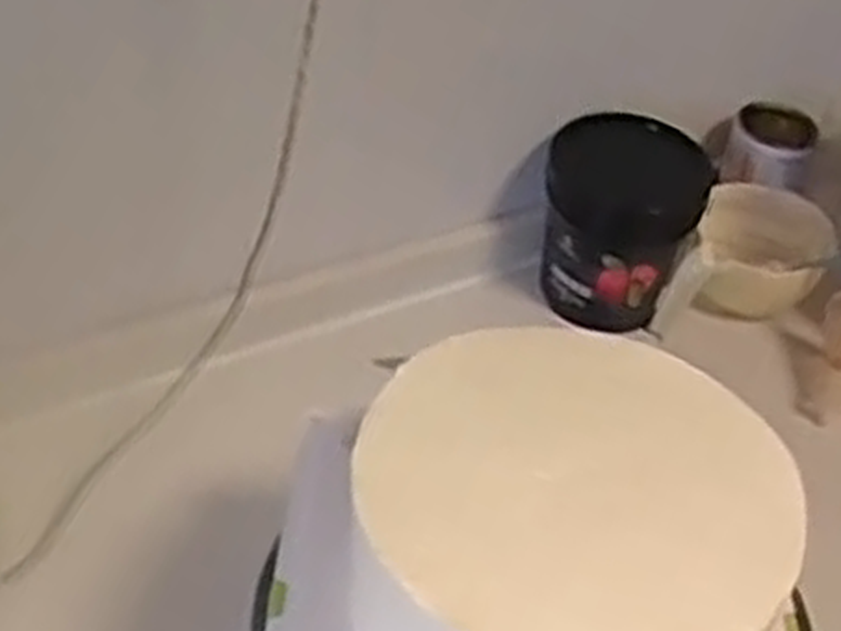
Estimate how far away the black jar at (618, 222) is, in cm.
103.8
